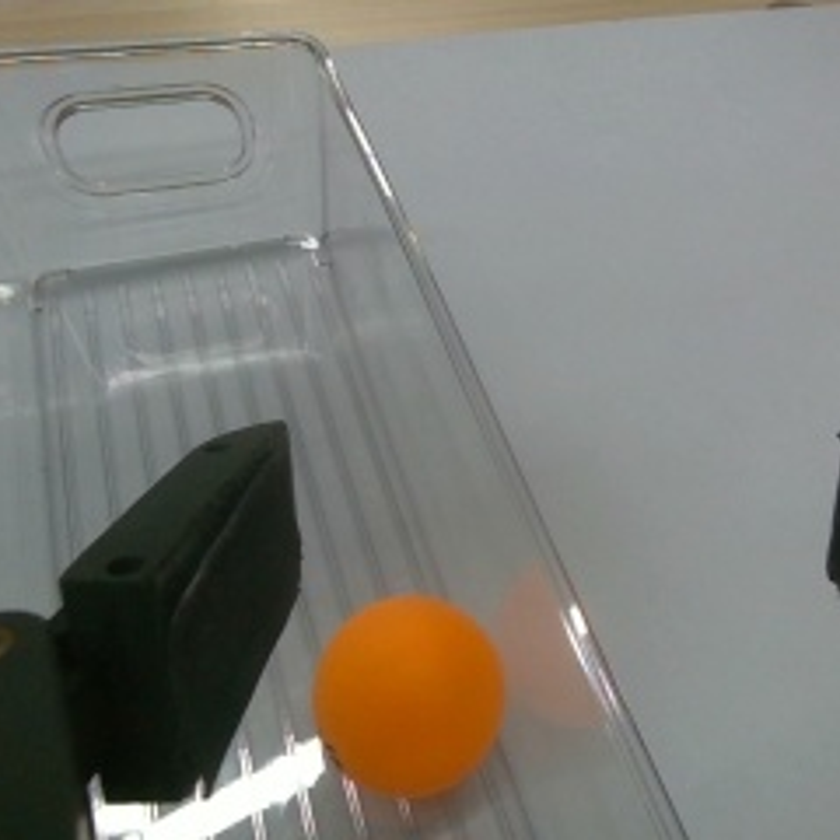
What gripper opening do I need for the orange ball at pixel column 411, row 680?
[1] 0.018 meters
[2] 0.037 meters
2
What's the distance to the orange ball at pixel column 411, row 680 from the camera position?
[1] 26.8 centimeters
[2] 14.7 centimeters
2
